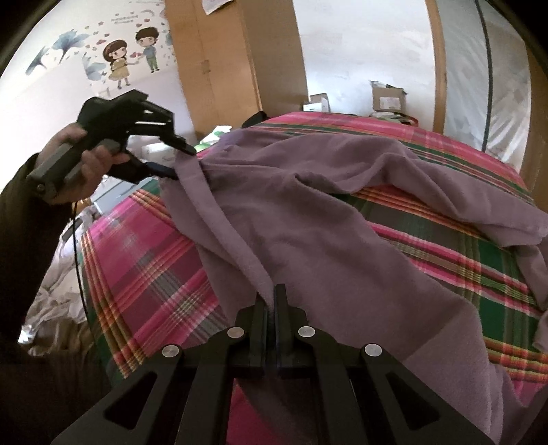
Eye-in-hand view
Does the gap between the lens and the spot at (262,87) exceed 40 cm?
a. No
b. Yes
b

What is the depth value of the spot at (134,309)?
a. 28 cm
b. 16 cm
b

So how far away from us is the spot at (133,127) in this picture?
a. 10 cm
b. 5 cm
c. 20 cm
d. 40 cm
c

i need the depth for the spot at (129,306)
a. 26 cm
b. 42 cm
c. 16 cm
c

